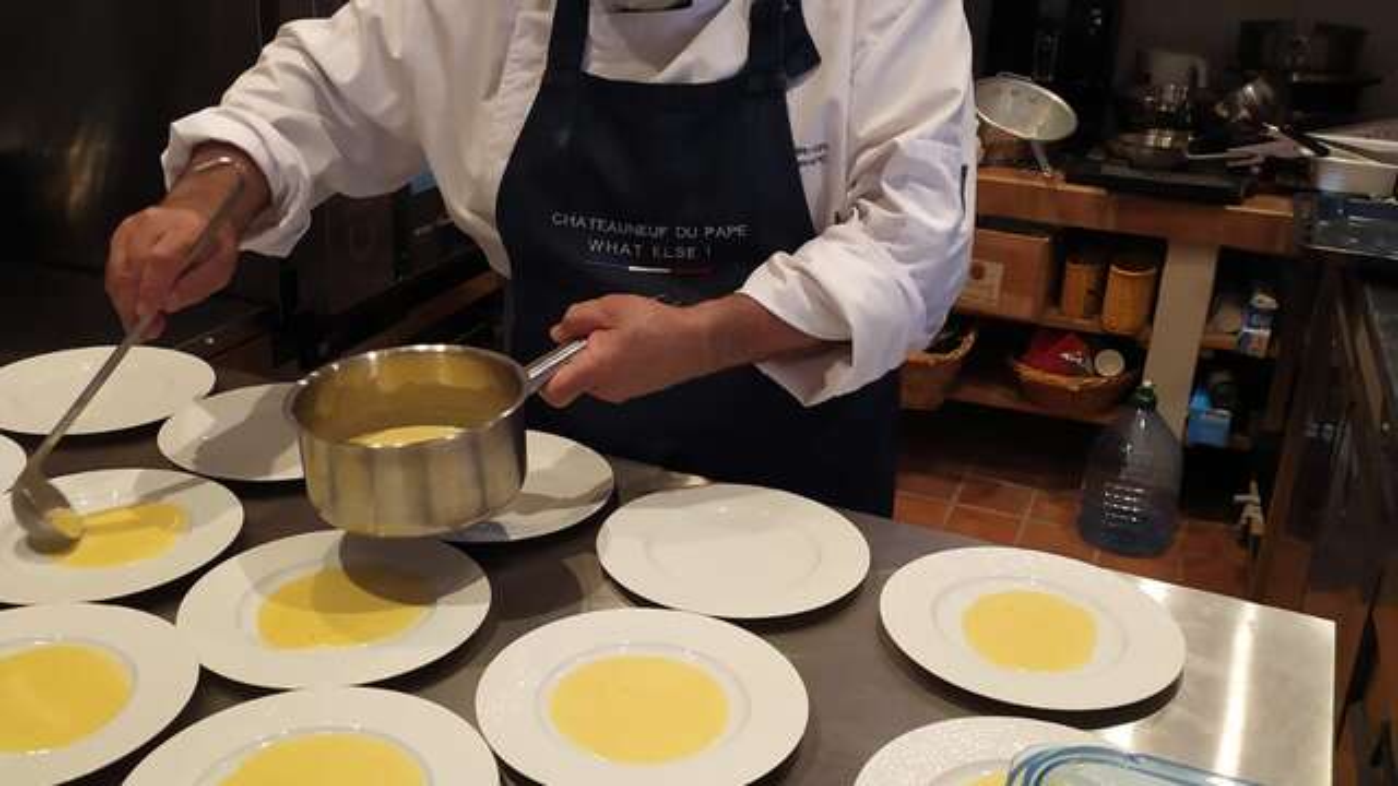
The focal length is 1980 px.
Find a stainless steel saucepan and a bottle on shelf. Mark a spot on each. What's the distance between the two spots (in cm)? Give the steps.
Stainless steel saucepan: pixel (418, 466), depth ≈ 184.5 cm
Bottle on shelf: pixel (1132, 483), depth ≈ 332.6 cm
Offset across the image ≈ 99.4 cm
Depth offset = 332.6 - 184.5 = 148.1 cm
Distance = sqrt(offset across the image^2 + depth offset^2) = sqrt(99.4^2 + 148.1^2) = 178.4 cm
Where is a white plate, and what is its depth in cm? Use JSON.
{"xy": [328, 667], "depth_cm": 184.0}
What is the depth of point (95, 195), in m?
2.662
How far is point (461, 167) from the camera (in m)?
2.185
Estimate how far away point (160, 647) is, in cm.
184.6
